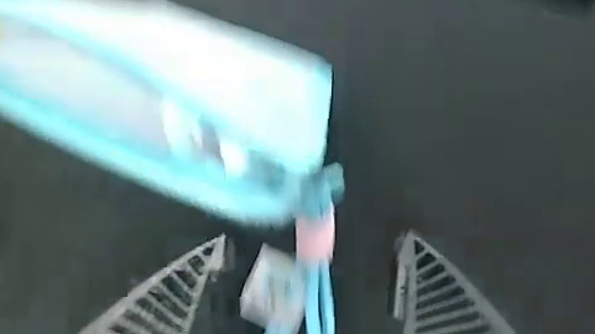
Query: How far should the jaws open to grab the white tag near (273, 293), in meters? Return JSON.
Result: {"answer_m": 0.028}
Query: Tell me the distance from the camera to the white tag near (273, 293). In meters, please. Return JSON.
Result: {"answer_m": 0.252}
